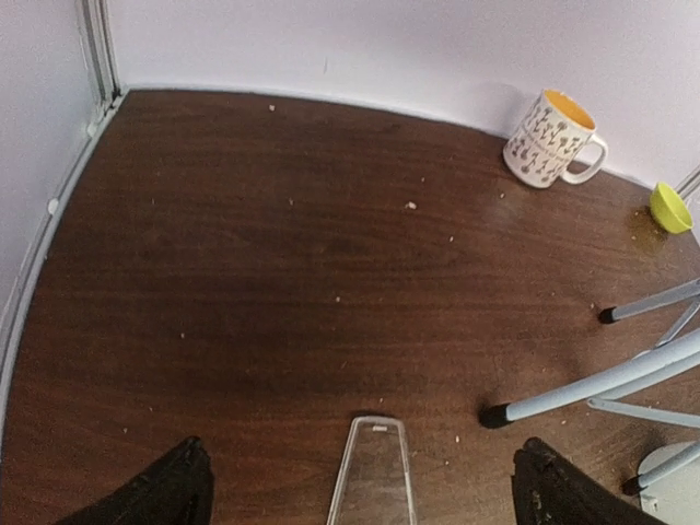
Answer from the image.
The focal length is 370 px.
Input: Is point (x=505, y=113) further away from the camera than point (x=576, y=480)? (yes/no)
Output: Yes
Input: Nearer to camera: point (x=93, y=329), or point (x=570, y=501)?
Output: Point (x=570, y=501)
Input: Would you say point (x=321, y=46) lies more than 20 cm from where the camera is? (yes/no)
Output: Yes
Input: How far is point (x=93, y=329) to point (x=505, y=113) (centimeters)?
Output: 59.5 cm
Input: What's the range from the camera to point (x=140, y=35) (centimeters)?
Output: 34.7 cm
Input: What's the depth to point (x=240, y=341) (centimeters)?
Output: 26.9 cm
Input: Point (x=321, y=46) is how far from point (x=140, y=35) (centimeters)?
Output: 24.0 cm
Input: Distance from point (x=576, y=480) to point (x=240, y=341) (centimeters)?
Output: 24.8 cm
